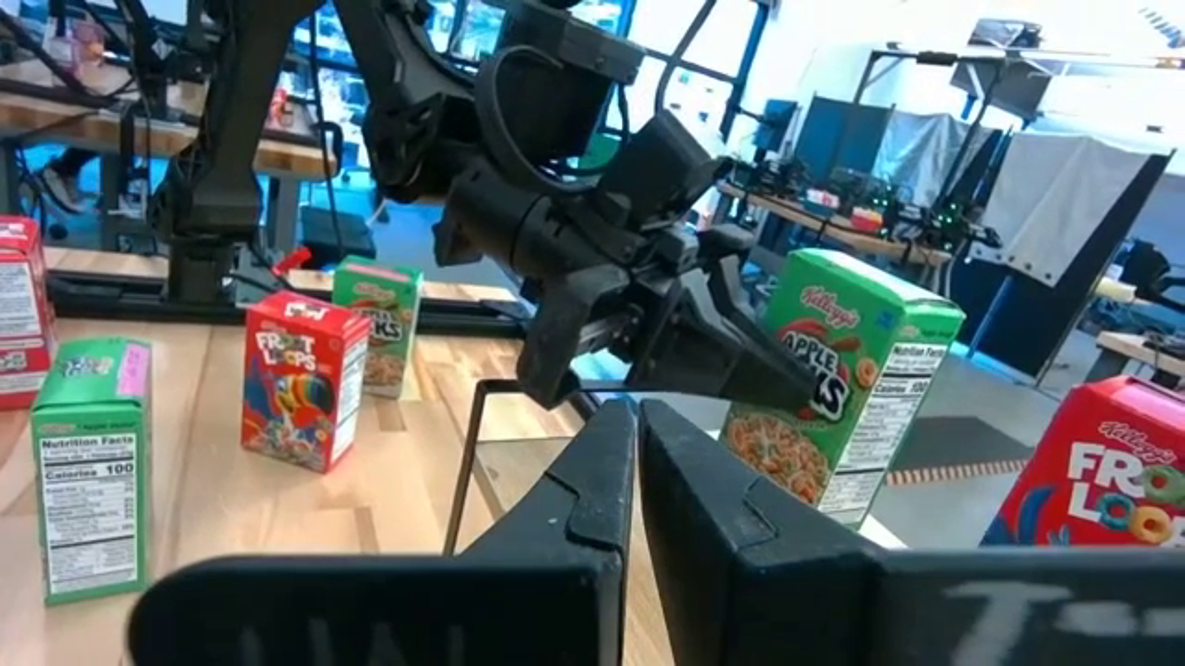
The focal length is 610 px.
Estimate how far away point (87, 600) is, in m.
0.323
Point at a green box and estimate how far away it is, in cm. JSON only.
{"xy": [871, 330], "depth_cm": 25.9}
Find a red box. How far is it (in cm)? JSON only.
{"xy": [306, 333], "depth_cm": 42.2}
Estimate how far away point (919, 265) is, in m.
3.571
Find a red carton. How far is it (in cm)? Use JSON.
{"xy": [34, 341], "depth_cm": 42.5}
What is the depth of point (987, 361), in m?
4.158
